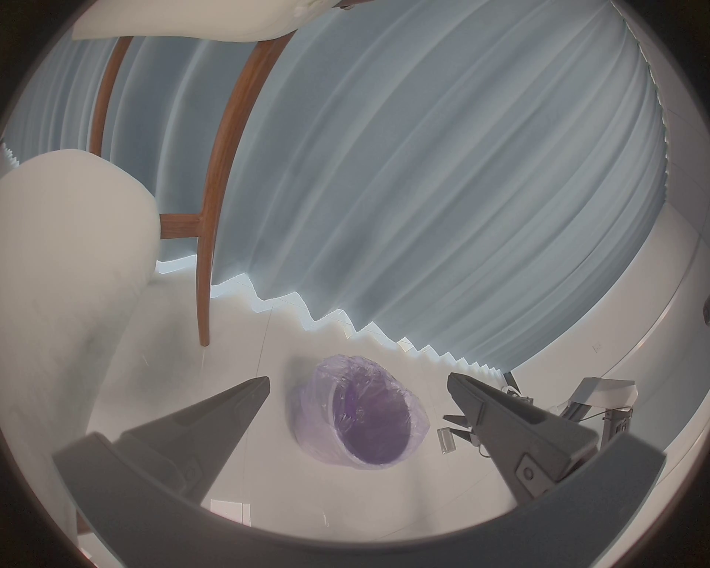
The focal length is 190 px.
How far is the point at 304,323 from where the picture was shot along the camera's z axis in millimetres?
718

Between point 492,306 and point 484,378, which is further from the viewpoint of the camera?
point 484,378

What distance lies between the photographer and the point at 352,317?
0.827 m

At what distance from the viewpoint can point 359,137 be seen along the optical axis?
34.0 centimetres

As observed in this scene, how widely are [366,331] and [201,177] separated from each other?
0.842m

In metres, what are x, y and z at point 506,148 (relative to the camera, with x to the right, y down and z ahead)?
(0.441, -0.397, 0.392)

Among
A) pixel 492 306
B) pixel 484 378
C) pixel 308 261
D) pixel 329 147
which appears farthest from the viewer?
pixel 484 378

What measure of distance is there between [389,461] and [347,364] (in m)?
0.221

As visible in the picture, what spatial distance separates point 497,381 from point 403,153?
6.307 ft

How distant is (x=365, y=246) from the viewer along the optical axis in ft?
1.794

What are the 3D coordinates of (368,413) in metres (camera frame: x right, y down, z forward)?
(0.033, 0.331, 0.436)

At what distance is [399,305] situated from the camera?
0.803 metres

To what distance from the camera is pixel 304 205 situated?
45.0 centimetres

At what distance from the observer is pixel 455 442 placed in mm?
670

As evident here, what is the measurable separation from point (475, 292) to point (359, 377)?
2.070 ft

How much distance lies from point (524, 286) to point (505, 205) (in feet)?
1.573

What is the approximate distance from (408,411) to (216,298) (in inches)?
26.09

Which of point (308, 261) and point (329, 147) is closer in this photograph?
point (329, 147)

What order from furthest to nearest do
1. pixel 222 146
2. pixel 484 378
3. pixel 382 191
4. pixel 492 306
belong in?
pixel 484 378 → pixel 492 306 → pixel 382 191 → pixel 222 146

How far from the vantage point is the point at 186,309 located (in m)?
0.468

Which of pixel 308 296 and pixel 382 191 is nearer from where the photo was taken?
pixel 382 191

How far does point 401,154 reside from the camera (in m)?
0.412

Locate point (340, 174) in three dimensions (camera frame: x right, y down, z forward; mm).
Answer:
(-34, -254, 405)
